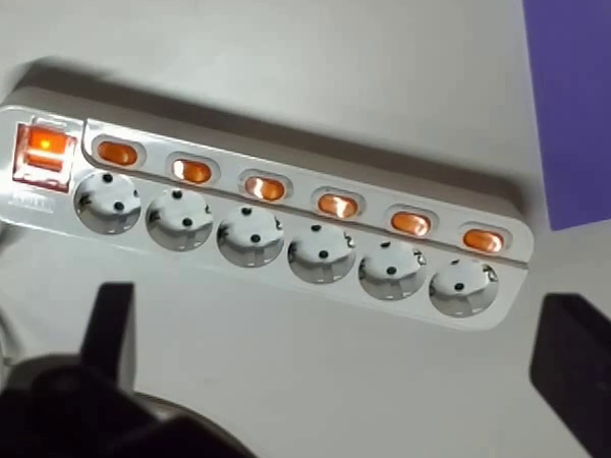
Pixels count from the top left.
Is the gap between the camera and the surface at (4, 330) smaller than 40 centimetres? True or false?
False

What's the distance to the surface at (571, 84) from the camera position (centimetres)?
~43.6 centimetres

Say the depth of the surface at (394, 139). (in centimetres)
~44.7 centimetres

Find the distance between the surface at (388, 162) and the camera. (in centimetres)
~45.3 centimetres

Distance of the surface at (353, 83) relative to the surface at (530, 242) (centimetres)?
~13.3 centimetres

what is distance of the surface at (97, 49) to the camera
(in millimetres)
~415 millimetres

